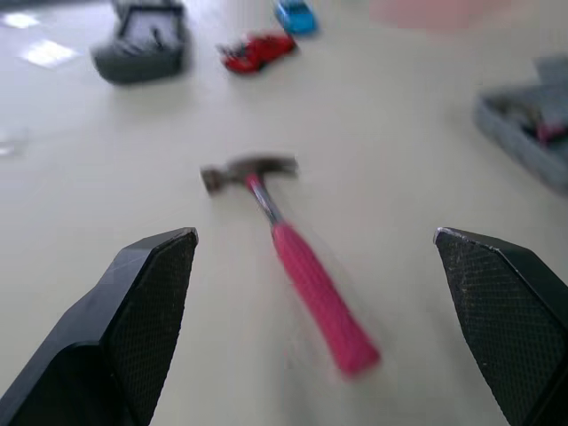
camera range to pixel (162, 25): 441 mm
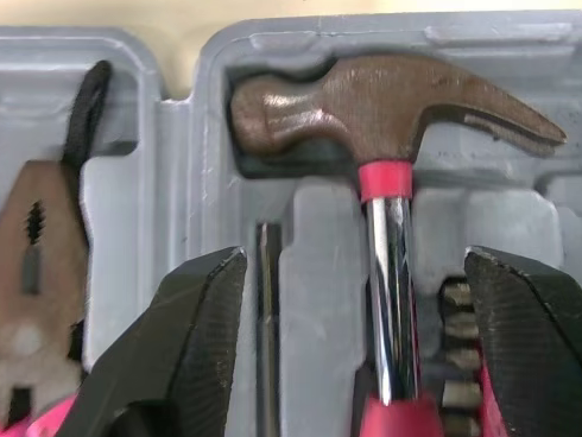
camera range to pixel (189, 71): 133 mm
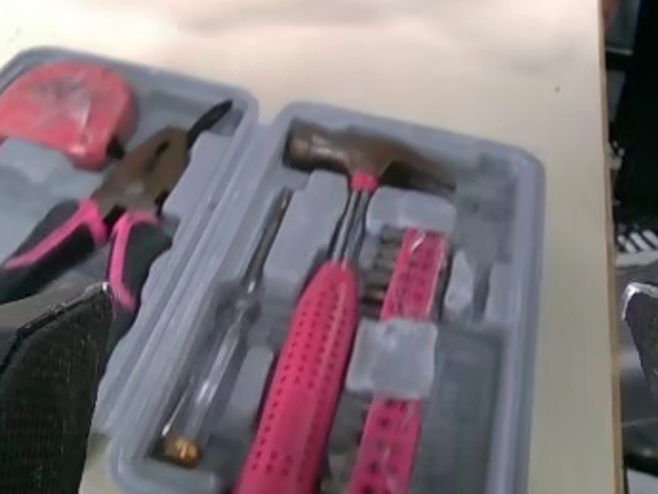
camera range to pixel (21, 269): 265 mm
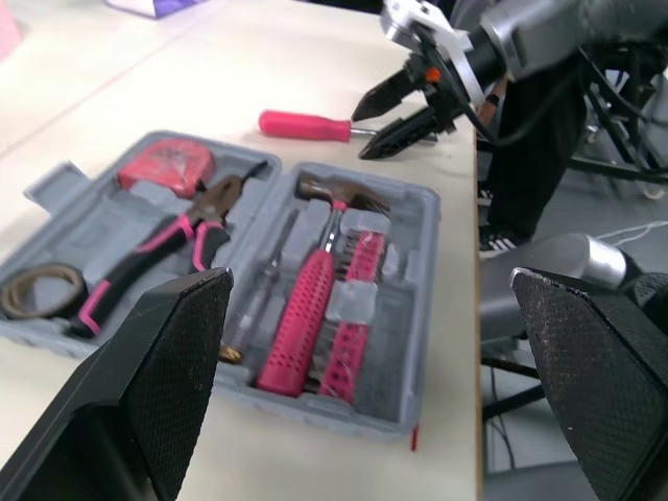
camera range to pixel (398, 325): 254 mm
